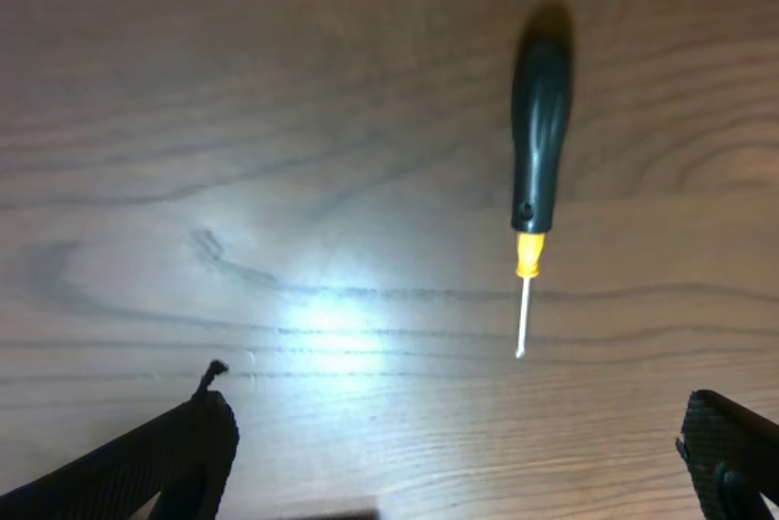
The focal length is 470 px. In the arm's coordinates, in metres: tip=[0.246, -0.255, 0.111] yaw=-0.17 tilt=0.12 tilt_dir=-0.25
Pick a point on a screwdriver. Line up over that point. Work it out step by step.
Screwdriver: at (540, 106)
Where the gripper would land: (421, 217)
Gap right in the picture ≈ 0.042 m
Gap up in the picture ≈ 0.050 m
Picture right, in the arm's axes = (cos(yaw), sin(yaw)) = (cos(-0.17), sin(-0.17)) = (0.986, -0.169)
Picture up, in the arm's axes = (-sin(yaw), cos(yaw)) = (0.169, 0.986)
Move = gap right × picture right + gap up × picture up = 0.042 × (0.986, -0.169) + 0.050 × (0.169, 0.986) = (0.050, 0.042) m
New position = tip + move = (0.246, -0.255) + (0.050, 0.042) = (0.296, -0.213) m
Length of the move = √(0.050² + 0.042²) = 0.065 m
Lined up to begin with (within 0.02 m)? 0.065 ≥ 0.02, so no
